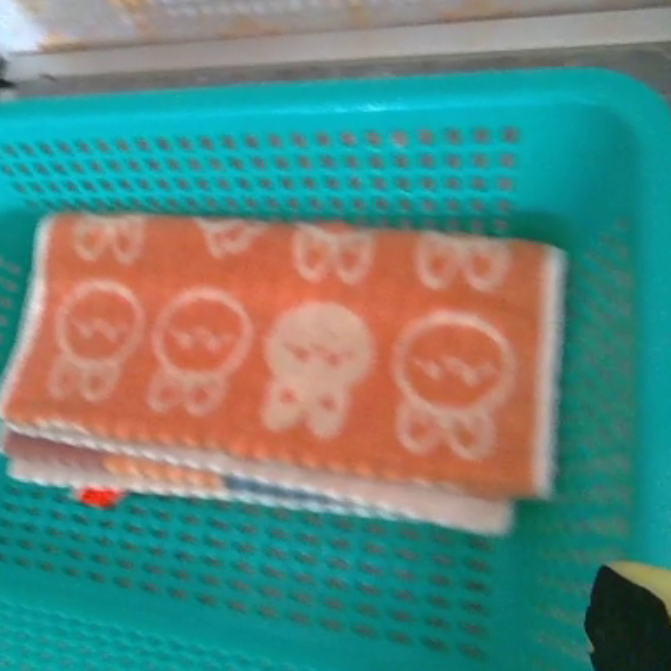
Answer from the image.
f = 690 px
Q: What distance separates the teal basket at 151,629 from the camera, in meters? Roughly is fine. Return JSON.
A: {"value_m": 0.33}
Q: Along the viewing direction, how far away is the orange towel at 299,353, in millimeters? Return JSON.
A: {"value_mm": 317}
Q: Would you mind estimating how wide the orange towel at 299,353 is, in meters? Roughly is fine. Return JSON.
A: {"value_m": 0.12}
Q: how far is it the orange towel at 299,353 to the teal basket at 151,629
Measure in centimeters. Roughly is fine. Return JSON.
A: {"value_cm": 15}
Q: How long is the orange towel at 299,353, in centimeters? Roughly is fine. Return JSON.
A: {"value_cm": 26}
